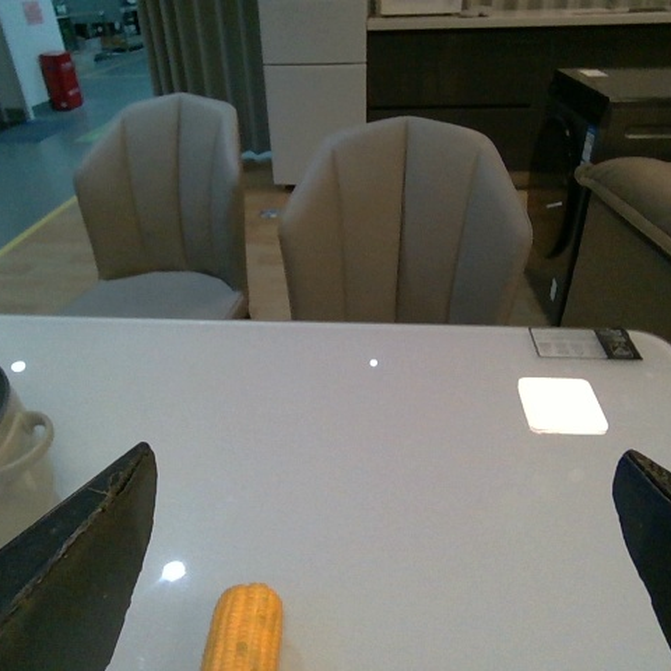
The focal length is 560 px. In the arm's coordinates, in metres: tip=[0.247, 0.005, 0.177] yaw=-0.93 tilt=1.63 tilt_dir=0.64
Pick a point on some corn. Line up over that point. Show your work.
Corn: at (243, 631)
Where the gripper would land: below the picture
Offset right in the picture ≈ -0.082 m
Offset up in the picture ≈ 0.168 m
Picture right, in the arm's axes = (cos(yaw), sin(yaw)) = (cos(-0.93), sin(-0.93)) = (0.598, -0.802)
Picture up, in the arm's axes = (-sin(yaw), cos(yaw)) = (0.802, 0.598)
Move = offset right × picture right + offset up × picture up = -0.082 × (0.598, -0.802) + 0.168 × (0.802, 0.598) = (0.086, 0.166) m
Goal = tip + move = (0.247, 0.005) + (0.086, 0.166) = (0.333, 0.171) m
Distance to move = √(0.086² + 0.166²) = 0.187 m
Lined up before the move (within 0.02 m)? 0.187 ≥ 0.02, so no
